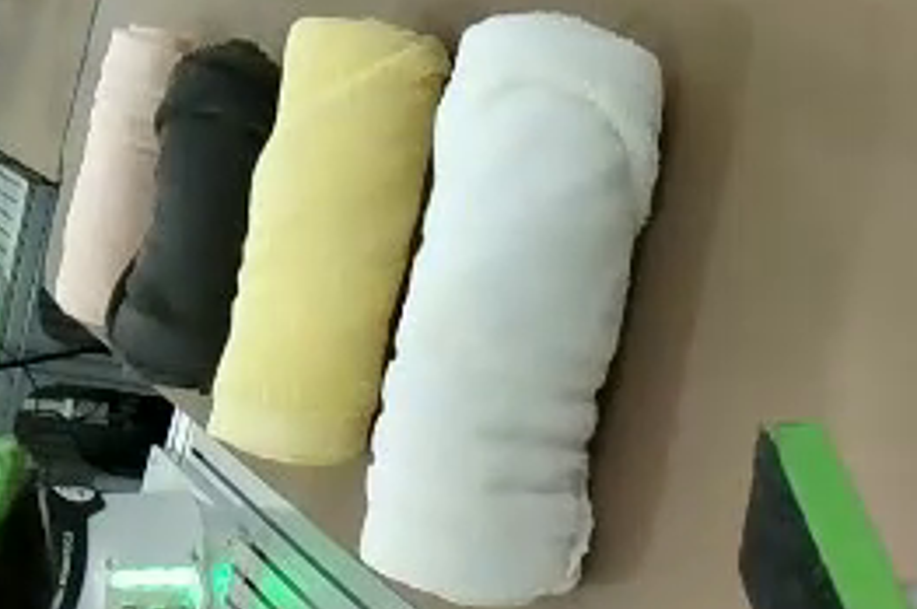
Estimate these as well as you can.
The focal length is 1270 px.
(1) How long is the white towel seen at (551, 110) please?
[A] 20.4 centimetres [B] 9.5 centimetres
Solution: A
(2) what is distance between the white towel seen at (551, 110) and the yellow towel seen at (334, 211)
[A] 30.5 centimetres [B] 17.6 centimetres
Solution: B
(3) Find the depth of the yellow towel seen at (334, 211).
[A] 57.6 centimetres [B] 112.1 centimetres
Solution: A
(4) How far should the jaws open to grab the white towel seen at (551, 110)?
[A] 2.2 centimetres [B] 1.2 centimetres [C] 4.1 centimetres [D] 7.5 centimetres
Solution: D
